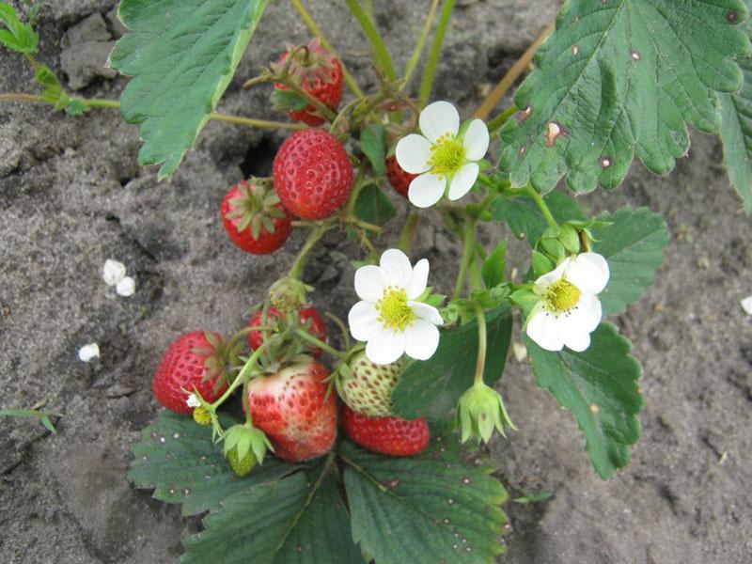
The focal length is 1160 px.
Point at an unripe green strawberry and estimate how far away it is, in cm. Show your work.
Location: (369, 385)
Edges: (364, 351), (370, 416)
Size in the image = sqrt((370 - 364)^2 + (416 - 351)^2) = 65 px
True size ≈ 1.9 cm
Depth = focal length * true size / size in the image = 1160 * 1.9 / 65 = 33.9 cm
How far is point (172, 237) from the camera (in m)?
0.381
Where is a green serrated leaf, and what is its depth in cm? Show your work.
Location: (192, 464)
Edges: (133, 451), (293, 470)
Size in the image = sqrt((293 - 133)^2 + (470 - 451)^2) = 161 px
True size ≈ 4.8 cm
Depth = focal length * true size / size in the image = 1160 * 4.8 / 161 = 34.6 cm
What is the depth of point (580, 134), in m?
0.303
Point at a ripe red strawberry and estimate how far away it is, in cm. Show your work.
Location: (295, 410)
Edges: (282, 368), (311, 458)
Size in the image = sqrt((311 - 282)^2 + (458 - 368)^2) = 95 px
True size ≈ 2.7 cm
Depth = focal length * true size / size in the image = 1160 * 2.7 / 95 = 33.0 cm
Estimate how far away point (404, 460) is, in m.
0.356
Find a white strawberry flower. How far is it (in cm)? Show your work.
Location: (394, 310)
Edges: (385, 251), (400, 355)
Size in the image = sqrt((400 - 385)^2 + (355 - 251)^2) = 105 px
True size ≈ 2.8 cm
Depth = focal length * true size / size in the image = 1160 * 2.8 / 105 = 30.9 cm
